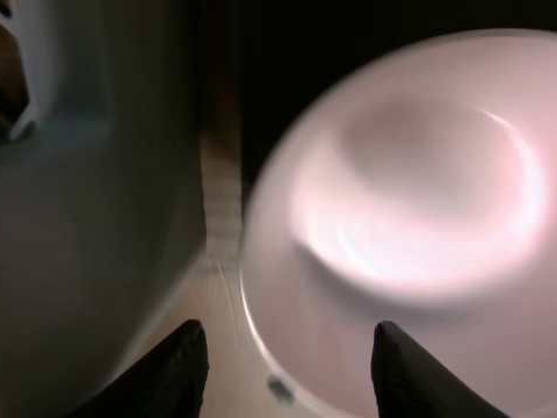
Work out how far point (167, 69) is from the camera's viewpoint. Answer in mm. 110 mm
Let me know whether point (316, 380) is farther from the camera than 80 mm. yes
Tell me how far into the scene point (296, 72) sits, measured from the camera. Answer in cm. 12.6 cm
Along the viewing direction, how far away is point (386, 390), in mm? 77 mm
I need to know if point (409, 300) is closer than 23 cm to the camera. yes
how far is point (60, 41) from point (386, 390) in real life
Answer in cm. 9.5 cm
